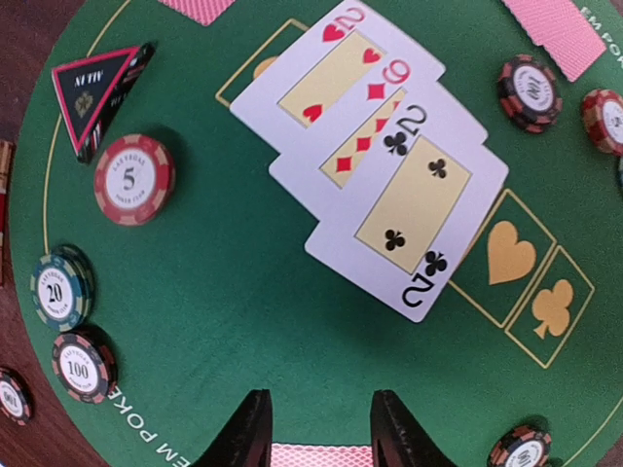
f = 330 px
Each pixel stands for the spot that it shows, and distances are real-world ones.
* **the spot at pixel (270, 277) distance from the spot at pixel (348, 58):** 0.11 meters
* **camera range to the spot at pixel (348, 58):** 0.14 meters
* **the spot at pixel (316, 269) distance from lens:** 0.14 meters
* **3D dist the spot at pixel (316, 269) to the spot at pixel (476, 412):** 0.11 meters
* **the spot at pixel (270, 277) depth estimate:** 0.14 meters
